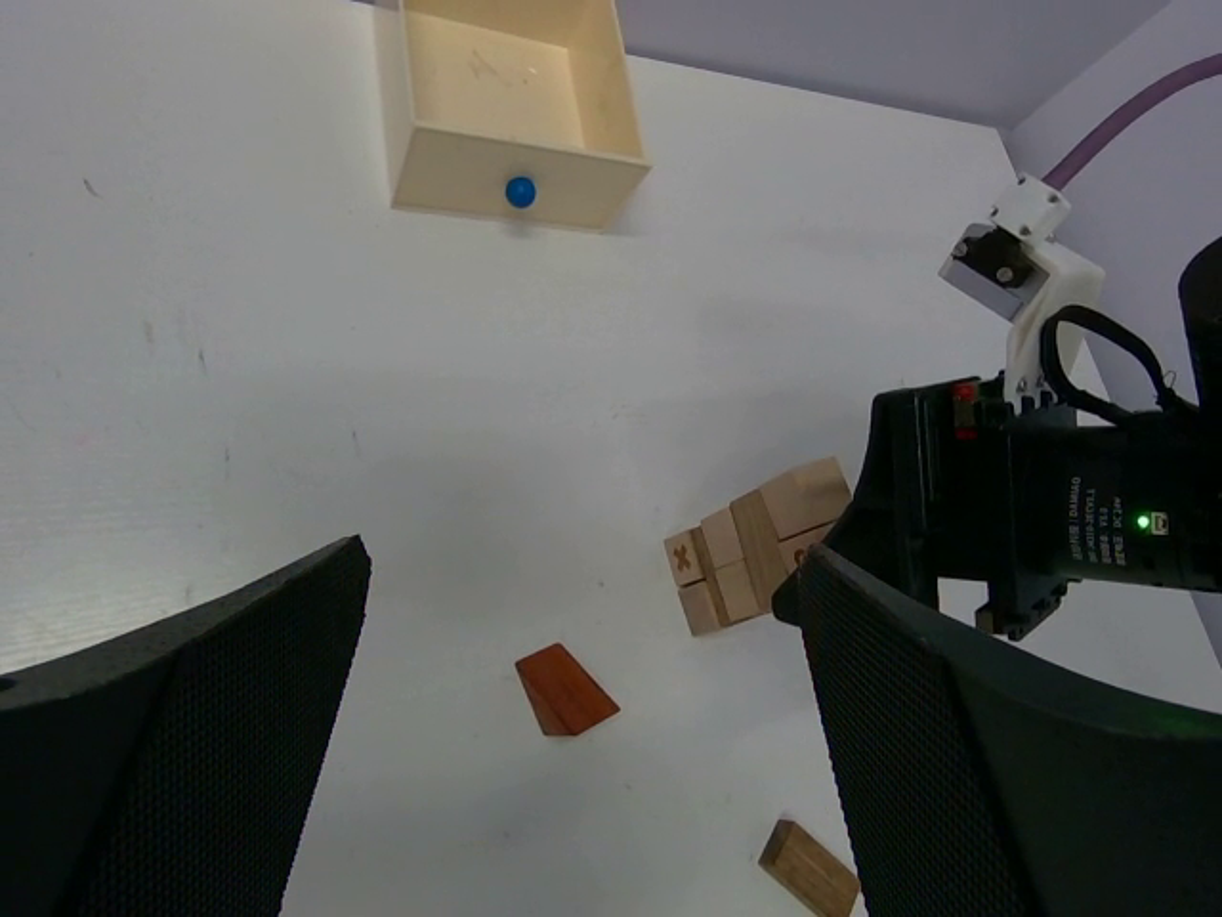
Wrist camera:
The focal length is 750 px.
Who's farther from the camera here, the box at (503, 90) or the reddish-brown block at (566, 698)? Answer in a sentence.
Comparing the box at (503, 90) with the reddish-brown block at (566, 698), the object at greater depth is the box.
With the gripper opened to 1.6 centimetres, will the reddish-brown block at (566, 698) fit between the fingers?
No
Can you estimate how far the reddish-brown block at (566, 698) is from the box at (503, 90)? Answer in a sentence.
From the box at (503, 90) to the reddish-brown block at (566, 698) it is 41.3 centimetres.
